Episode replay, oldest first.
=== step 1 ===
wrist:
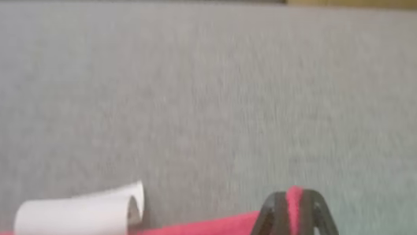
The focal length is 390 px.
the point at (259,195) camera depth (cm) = 14.5
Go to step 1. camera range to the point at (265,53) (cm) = 21.1
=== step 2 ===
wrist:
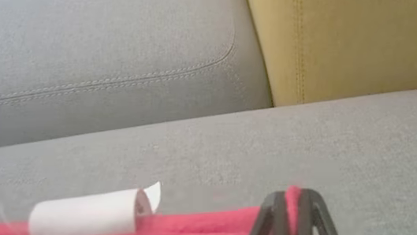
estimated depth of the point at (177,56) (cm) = 48.3
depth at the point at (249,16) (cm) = 59.5
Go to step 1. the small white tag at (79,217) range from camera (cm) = 13.2
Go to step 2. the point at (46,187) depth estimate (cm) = 27.4
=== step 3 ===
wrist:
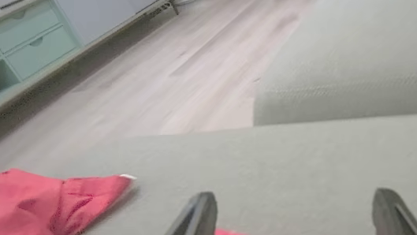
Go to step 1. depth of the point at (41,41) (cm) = 22.5
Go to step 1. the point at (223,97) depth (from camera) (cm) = 18.6
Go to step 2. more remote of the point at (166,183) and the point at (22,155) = point at (22,155)
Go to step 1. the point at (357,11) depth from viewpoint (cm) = 26.1
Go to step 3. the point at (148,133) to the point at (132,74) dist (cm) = 85.8
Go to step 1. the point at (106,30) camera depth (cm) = 23.2
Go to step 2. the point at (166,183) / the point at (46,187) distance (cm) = 8.0
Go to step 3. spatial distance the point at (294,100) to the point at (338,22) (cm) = 18.0
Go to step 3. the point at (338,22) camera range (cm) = 64.7
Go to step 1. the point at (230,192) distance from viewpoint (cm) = 14.7
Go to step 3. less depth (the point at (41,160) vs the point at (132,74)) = point at (41,160)
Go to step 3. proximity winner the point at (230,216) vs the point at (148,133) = point at (230,216)
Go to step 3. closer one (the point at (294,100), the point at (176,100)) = point at (294,100)
